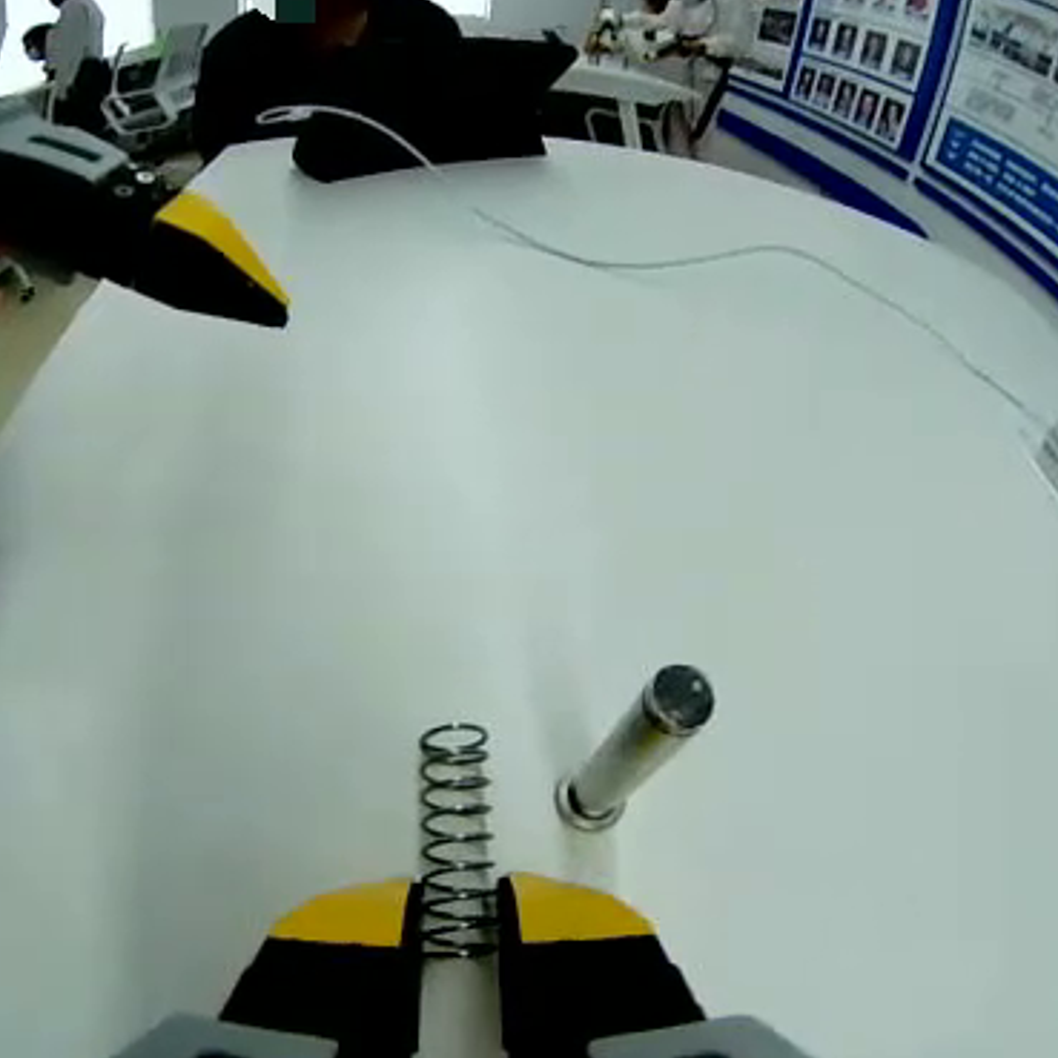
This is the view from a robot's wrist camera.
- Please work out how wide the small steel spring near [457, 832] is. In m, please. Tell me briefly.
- Approximately 0.015 m.
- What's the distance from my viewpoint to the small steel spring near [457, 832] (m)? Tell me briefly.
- About 0.128 m from the camera.
